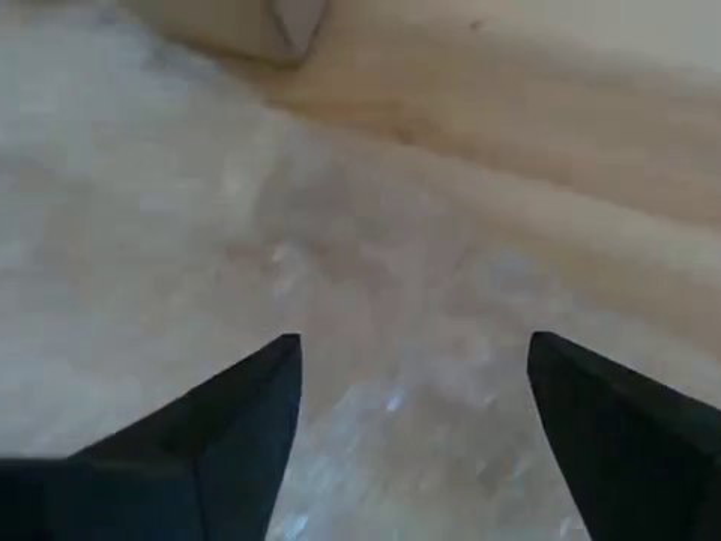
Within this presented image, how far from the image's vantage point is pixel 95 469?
38 millimetres

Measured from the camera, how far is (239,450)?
2.67 inches

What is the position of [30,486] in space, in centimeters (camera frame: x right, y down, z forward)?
(-2.3, 1.5, 3.4)

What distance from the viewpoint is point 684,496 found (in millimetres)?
60

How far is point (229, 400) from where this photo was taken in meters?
0.073

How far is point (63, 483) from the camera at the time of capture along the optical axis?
35 millimetres

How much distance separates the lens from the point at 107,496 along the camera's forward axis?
39 mm

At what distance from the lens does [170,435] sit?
0.201 feet

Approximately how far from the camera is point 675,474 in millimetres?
61

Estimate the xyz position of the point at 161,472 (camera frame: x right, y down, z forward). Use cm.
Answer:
(-2.0, 2.0, 4.9)

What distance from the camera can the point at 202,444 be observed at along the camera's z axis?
0.059 meters

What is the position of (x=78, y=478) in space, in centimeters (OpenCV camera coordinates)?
(-2.1, 1.5, 3.6)
